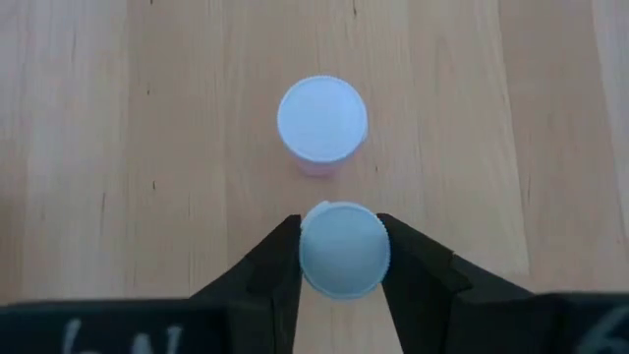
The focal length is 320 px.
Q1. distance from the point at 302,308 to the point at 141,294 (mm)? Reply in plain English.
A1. A string stretched from the point at 302,308 to the point at 141,294 would measure 75mm.

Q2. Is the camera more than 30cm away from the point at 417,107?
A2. No.

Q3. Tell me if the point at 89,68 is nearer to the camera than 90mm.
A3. No.

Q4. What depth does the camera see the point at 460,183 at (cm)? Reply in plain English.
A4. Measured from the camera, the point at 460,183 is 15.0cm away.

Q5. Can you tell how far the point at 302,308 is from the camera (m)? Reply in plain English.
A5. The z-distance from the camera to the point at 302,308 is 0.145m.

